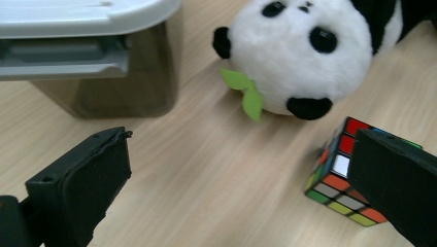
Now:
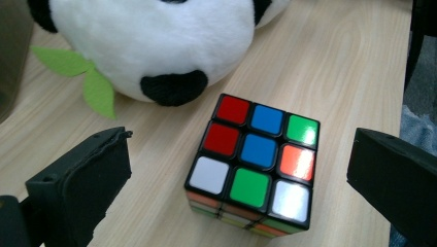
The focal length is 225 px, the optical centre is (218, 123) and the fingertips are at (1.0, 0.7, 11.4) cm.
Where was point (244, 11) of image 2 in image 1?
[366, 62]
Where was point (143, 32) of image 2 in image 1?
[302, 70]
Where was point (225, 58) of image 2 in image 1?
[345, 91]
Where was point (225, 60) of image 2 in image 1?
[344, 93]
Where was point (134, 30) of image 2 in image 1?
[297, 68]
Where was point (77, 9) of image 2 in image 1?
[261, 51]
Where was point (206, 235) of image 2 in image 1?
[315, 215]
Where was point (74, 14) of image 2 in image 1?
[256, 53]
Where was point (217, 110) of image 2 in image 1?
[346, 127]
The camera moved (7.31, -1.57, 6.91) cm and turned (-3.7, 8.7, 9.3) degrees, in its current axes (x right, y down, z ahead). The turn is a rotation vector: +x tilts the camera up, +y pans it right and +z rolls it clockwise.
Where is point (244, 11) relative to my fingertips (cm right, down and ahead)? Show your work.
Same point in image 1: (366, 62)
Lens distortion: small
Corrected for the turn = (366, 62) rotated by (3.7, -8.7, -9.3) degrees = (312, 32)
Shift in x = 312 - 244 = 68 px
Pixels from centre = 312 - 218 = 94 px
Depth = (focal length * move right - pixels from centre * move ahead) / shift = (225 * 7.31 - 94 * 6.91) / 68 = (1644.75 - 649.54) / 68 = 995.21 / 68 = 14.6 cm
Right of the camera = (x - centre x) * depth / focal length = (244 - 218) * 14.6 / 225 = 1.7 cm
Down from the camera = (y - centre y) * depth / focal length = (11 - 123) * 14.6 / 225 = -7.3 cm
From the fingertips = (right, down, depth) - fingertips = (1.7, -7.3, 14.6) - (1.0, 0.7, 11.4) = (0.7, -8.0, 3.2) cm
Is that point where the fingertips would close? no
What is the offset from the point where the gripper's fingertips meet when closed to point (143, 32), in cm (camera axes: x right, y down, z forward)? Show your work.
Same point in image 1: (302, 70)
Lens distortion: small
Corrected for the turn = (302, 70) rotated by (3.7, -8.7, -9.3) degrees = (256, 47)
Shift in x = 256 - 143 = 113 px
Pixels from centre = 256 - 218 = 38 px
Depth = (focal length * move right - pixels from centre * move ahead) / shift = (225 * 7.31 - 38 * 6.91) / 113 = (1644.75 - 262.58) / 113 = 1382.17 / 113 = 12.2 cm
Right of the camera = (x - centre x) * depth / focal length = (143 - 218) * 12.2 / 225 = -4.1 cm
Down from the camera = (y - centre y) * depth / focal length = (32 - 123) * 12.2 / 225 = -4.9 cm
From the fingertips = (right, down, depth) - fingertips = (-4.1, -4.9, 12.2) - (1.0, 0.7, 11.4) = (-5.1, -5.6, 0.8) cm
Is that point where the fingertips would close? no
